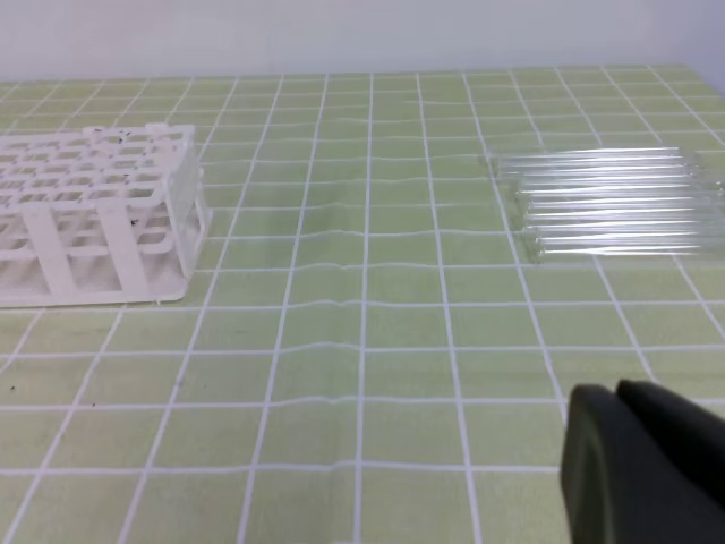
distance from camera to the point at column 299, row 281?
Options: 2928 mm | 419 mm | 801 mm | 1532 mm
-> 419 mm
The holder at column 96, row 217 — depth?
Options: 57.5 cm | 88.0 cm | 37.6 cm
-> 37.6 cm
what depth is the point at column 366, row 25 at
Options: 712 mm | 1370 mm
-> 712 mm
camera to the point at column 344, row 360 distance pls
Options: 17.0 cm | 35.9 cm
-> 35.9 cm
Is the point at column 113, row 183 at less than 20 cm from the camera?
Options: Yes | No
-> No
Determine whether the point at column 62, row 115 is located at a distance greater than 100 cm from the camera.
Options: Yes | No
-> No
